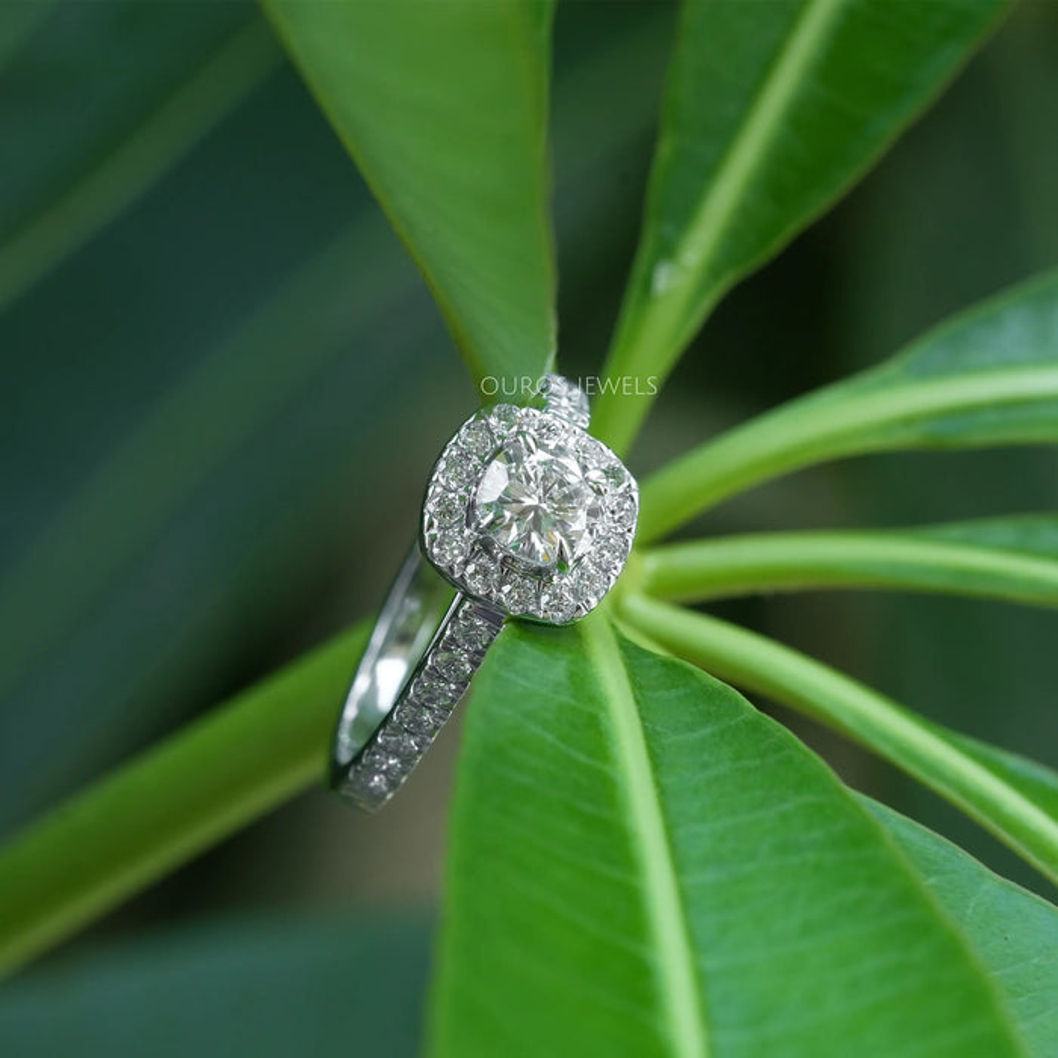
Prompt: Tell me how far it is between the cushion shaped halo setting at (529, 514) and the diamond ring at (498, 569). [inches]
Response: 0.1

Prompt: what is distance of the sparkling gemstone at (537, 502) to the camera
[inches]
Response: 3.2

